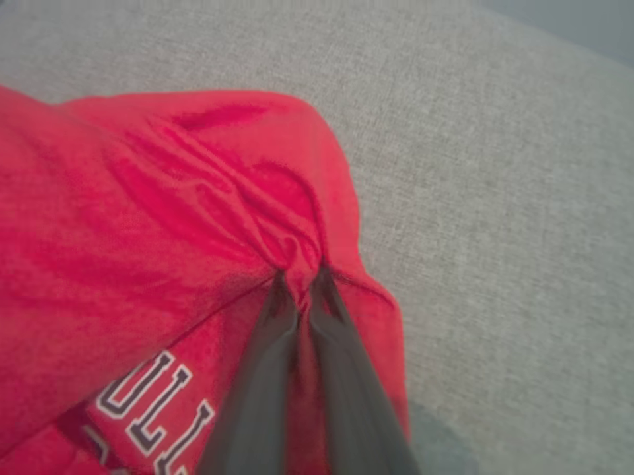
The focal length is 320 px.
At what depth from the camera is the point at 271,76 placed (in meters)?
0.122

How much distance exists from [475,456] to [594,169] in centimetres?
11.5

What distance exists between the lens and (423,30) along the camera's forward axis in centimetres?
14.2

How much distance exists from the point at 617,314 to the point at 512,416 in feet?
0.173

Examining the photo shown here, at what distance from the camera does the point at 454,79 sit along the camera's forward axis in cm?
13.2

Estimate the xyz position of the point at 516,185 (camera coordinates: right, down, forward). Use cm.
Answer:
(7.2, -1.9, 11.7)

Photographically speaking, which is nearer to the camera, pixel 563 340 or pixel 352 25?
pixel 563 340

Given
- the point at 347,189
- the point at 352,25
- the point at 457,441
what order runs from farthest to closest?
the point at 352,25, the point at 347,189, the point at 457,441

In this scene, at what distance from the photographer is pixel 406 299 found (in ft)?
0.327

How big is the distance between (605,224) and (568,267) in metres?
0.026

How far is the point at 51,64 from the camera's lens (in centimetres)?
12.9

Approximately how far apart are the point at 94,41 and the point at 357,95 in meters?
0.111

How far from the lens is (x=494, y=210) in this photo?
112 millimetres

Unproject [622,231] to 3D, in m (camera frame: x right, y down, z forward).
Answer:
(0.112, -0.002, 0.116)

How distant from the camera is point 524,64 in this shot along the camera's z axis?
14.3 cm

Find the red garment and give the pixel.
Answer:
[86,223]

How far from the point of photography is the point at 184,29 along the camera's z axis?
0.129 metres

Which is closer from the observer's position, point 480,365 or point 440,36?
point 480,365
